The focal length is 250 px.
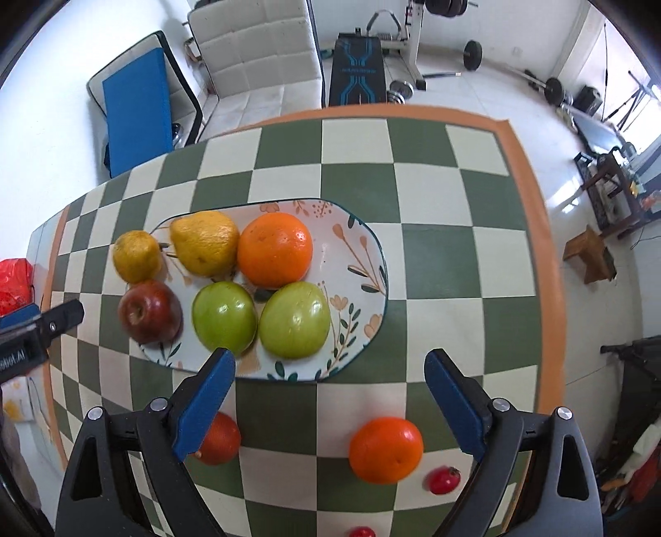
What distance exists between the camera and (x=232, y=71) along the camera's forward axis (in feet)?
2.062

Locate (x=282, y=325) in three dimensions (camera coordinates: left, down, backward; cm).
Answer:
(3.2, 3.1, -17.4)

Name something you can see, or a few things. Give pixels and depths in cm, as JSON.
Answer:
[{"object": "floral oval plate", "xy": [355, 248], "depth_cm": 22.0}, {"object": "reddish-orange fruit", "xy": [219, 440], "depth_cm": 16.9}, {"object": "red apple", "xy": [150, 312], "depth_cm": 18.3}]

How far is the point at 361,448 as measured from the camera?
16.5 centimetres

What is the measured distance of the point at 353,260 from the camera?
22.3 cm

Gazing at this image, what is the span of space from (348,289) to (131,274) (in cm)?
21.0

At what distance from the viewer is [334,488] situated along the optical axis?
191 millimetres

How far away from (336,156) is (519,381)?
0.318 metres

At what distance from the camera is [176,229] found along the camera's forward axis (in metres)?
0.181

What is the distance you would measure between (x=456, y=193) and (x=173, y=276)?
0.324 metres

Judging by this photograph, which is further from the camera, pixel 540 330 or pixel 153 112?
pixel 153 112

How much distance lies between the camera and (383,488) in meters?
0.187

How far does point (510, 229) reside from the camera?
22.8 cm

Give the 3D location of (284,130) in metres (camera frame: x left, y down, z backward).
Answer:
(0.055, -0.190, -0.280)

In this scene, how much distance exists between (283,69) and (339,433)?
3.248ft

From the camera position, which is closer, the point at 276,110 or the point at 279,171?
the point at 279,171

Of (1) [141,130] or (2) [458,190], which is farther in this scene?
(1) [141,130]

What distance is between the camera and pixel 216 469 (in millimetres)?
202
